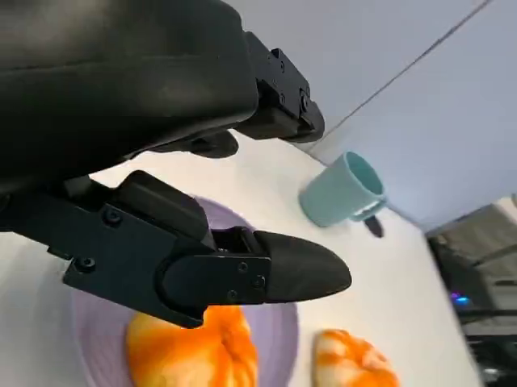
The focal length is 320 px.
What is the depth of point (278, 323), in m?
0.308
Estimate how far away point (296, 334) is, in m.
0.296
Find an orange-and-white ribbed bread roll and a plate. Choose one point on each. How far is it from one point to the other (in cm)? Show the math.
Orange-and-white ribbed bread roll: pixel (212, 355), depth ≈ 21.2 cm
Plate: pixel (101, 320), depth ≈ 22.0 cm
Offset across the image ≈ 8.1 cm
Depth offset = 22.0 - 21.2 = 0.8 cm
Straight-line distance = √(offset across the image² + depth offset²) = √(8.1² + 0.8²) = 8.1 cm
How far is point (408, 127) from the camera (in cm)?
51.5
